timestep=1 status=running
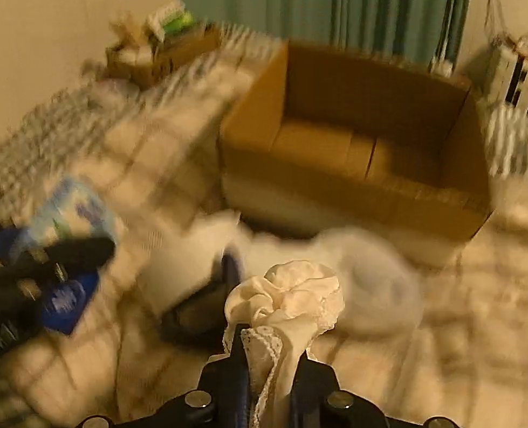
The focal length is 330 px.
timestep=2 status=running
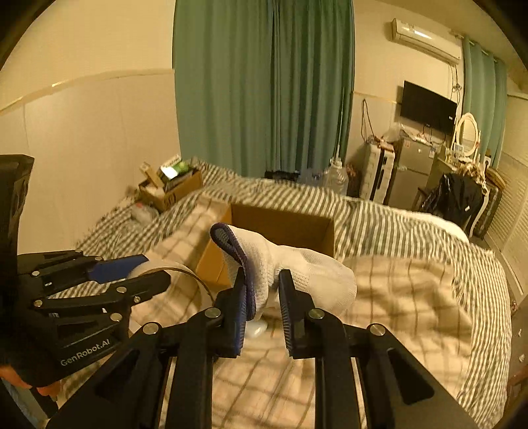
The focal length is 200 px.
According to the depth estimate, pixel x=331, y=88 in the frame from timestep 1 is 36.8 cm from the camera.
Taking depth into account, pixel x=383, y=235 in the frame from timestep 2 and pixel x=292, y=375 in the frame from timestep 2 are 40.0 cm apart.
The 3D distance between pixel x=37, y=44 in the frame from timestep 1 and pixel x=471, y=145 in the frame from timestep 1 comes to 76.0 cm.
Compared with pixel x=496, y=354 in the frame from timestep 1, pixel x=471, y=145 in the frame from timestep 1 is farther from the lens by 11.1 cm.
